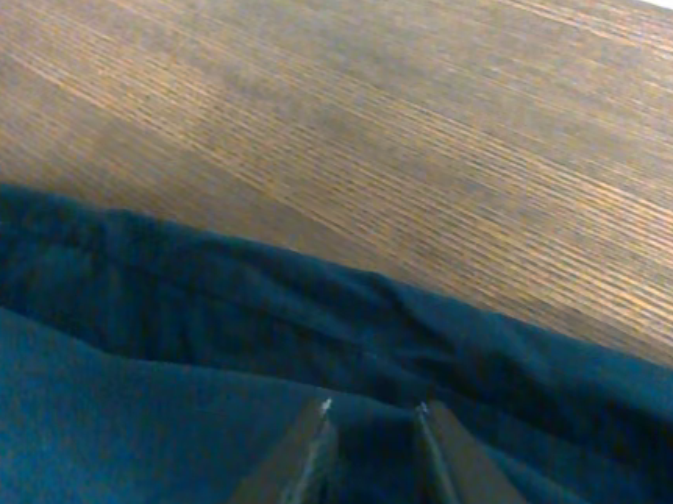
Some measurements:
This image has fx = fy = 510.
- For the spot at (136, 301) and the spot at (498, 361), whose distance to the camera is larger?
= spot at (136, 301)
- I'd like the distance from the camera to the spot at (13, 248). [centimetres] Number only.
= 19.7
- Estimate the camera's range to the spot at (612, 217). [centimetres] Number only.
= 16.2
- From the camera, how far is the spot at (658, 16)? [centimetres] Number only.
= 18.8
